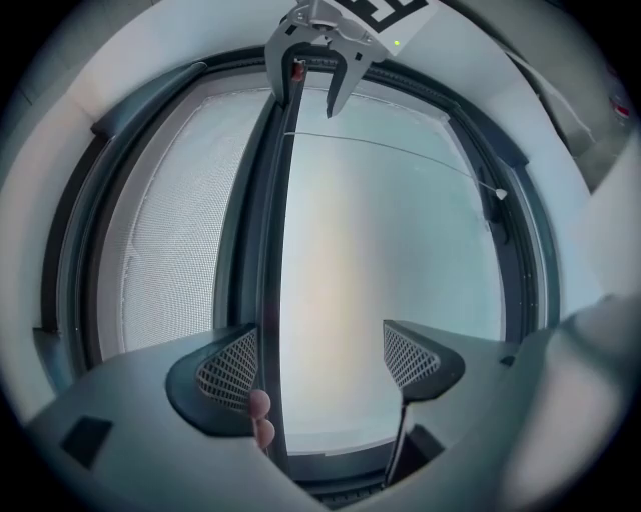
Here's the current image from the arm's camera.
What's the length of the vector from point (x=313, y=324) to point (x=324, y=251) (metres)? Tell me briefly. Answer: Roughly 0.088 m in a straight line.
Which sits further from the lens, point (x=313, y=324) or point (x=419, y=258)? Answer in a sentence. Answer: That would be point (x=419, y=258).
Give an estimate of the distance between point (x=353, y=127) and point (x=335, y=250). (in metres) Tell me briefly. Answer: Roughly 0.264 m in a straight line.
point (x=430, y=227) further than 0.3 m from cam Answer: no
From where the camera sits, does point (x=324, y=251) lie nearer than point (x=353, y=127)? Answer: yes
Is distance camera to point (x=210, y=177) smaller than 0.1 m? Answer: no
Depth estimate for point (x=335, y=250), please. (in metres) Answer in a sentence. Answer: That's 0.188 m.
